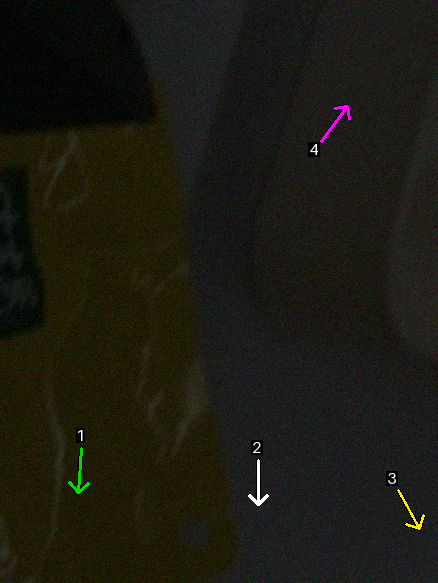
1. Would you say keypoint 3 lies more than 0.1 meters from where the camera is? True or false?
True
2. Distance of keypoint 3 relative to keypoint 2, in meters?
0.08 meters
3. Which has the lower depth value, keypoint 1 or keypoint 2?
Keypoint 1
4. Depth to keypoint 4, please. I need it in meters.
0.19 meters
